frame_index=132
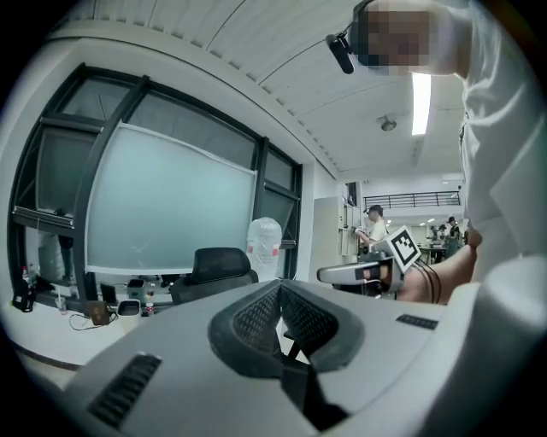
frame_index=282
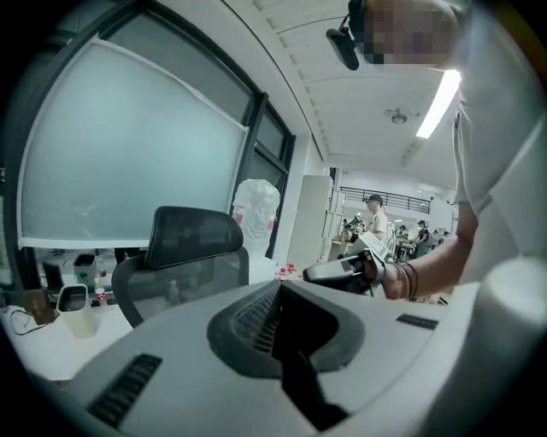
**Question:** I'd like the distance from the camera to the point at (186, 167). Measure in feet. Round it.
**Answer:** 3 ft

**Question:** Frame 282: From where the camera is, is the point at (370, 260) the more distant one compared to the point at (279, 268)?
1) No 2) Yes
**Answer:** 1

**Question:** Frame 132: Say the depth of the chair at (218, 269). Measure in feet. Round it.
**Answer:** 2 ft

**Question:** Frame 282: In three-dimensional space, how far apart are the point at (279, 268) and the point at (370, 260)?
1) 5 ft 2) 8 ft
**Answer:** 1

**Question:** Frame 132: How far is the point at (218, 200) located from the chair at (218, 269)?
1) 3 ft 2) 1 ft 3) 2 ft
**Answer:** 1

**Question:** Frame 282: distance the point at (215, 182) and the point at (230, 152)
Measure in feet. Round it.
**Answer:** 1 ft

